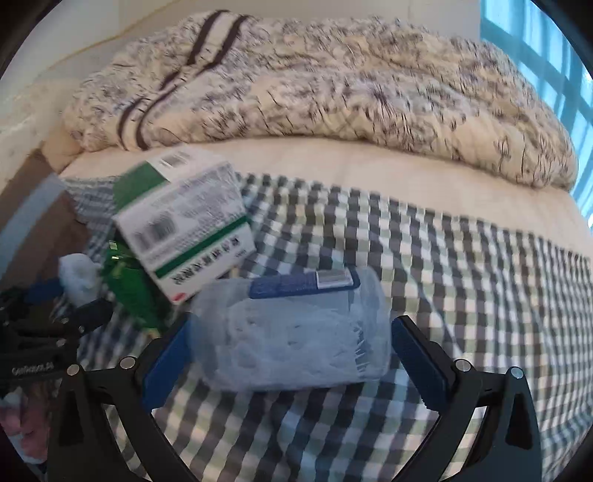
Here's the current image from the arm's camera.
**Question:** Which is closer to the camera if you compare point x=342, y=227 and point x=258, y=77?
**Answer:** That would be point x=342, y=227.

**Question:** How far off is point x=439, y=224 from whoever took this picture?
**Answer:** Its depth is about 17.9 centimetres.

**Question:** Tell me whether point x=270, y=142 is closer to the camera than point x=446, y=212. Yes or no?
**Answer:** no

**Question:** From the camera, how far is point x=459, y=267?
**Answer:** Roughly 15.2 centimetres from the viewpoint.

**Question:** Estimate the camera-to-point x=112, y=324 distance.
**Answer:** That's 14.1 centimetres.

